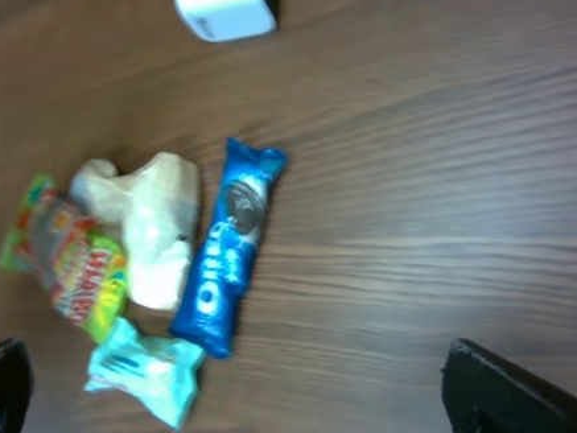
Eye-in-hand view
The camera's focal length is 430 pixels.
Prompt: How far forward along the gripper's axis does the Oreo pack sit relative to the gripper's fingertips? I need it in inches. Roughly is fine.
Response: 10 inches

